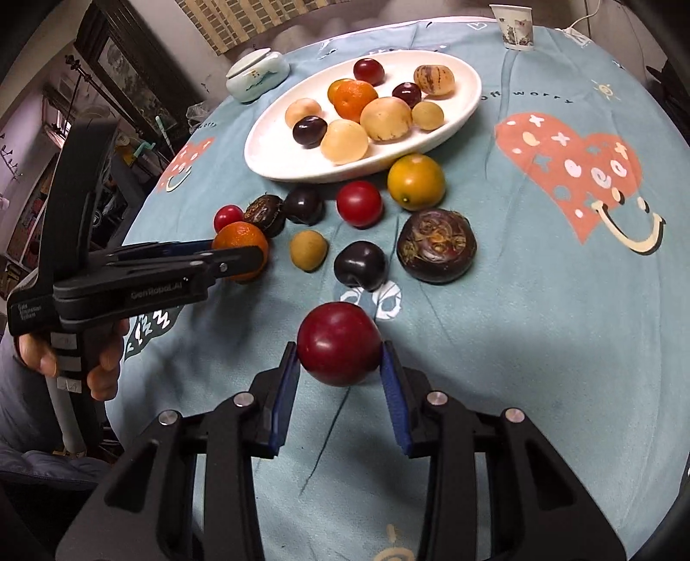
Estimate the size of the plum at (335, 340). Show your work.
True size ≈ 3.7 cm
Endpoints: (312, 310), (364, 377)
Apparent size = √((364 − 312)² + (377 − 310)²) = 85 px
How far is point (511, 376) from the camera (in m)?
0.110
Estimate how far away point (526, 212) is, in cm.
13.9
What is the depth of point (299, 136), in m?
0.227
